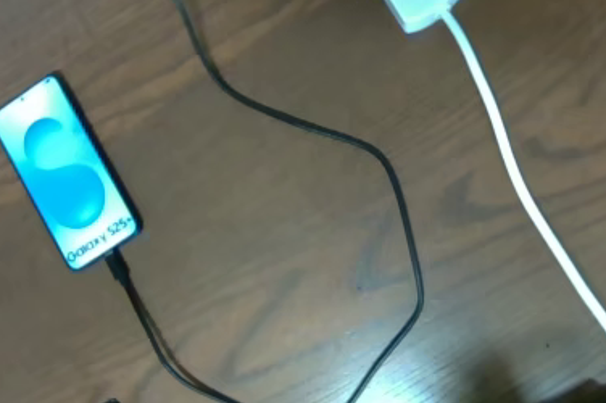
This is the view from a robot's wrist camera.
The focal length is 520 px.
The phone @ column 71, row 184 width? 2.9 in or so.
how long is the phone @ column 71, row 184 6.1 in, roughly.
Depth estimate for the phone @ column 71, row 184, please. The camera is 17.3 in from the phone @ column 71, row 184.
